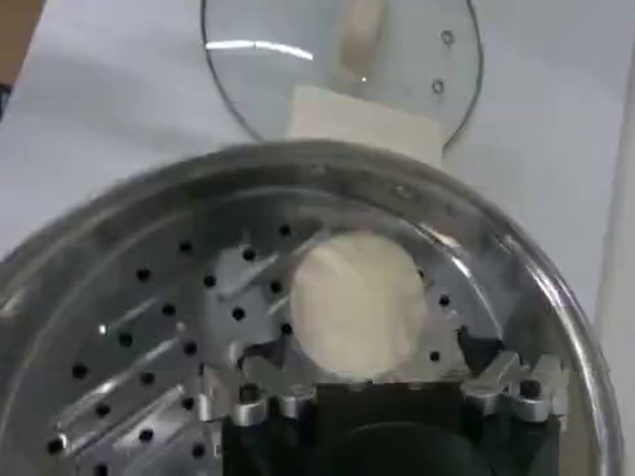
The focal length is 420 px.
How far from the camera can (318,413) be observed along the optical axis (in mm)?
121

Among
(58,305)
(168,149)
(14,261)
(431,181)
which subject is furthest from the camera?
(168,149)

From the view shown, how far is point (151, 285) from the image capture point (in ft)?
0.745

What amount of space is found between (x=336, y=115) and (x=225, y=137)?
0.710 ft

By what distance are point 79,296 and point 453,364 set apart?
0.678 feet

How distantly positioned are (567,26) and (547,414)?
0.517 metres

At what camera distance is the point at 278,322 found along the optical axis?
23.7 centimetres

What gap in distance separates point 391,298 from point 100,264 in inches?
5.69

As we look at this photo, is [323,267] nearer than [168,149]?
Yes

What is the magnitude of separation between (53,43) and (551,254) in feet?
1.698

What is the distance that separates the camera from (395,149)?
203 millimetres

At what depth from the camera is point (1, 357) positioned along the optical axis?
195 mm

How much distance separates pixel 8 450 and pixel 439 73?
17.51 inches

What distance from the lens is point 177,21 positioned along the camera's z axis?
40.3 cm

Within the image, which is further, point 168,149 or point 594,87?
point 594,87

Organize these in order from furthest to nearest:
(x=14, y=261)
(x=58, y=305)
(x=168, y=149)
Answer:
(x=168, y=149) > (x=58, y=305) > (x=14, y=261)

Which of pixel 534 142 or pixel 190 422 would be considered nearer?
pixel 190 422

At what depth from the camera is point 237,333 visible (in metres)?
0.232

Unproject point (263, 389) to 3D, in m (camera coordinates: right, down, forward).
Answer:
(-0.016, 0.046, 0.128)

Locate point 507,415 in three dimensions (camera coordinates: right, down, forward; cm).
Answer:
(5.8, 5.4, 12.2)

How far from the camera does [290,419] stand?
0.122 meters

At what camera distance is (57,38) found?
38.4 cm

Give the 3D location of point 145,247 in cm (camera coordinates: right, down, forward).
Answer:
(-8.8, 0.5, 22.6)
